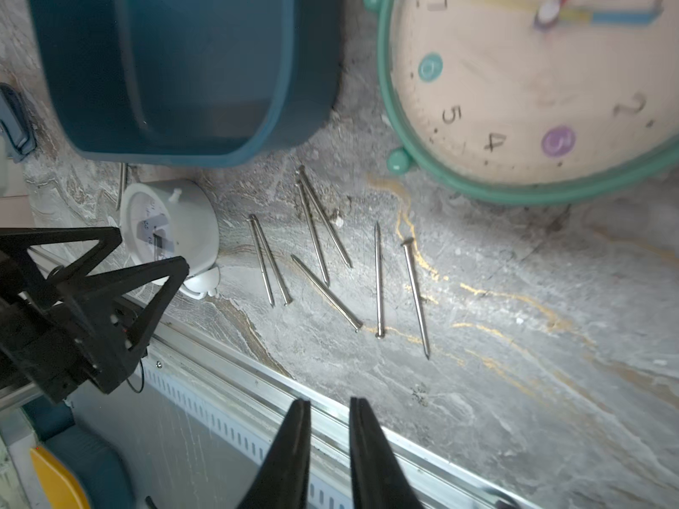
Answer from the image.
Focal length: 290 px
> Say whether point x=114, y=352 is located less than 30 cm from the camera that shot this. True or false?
True
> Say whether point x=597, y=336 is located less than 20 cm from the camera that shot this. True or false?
True
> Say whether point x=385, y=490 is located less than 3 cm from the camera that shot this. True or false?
False
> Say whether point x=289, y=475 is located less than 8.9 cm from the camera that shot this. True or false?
True
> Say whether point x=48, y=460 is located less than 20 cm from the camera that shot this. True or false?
False
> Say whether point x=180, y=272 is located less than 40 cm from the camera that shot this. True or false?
True
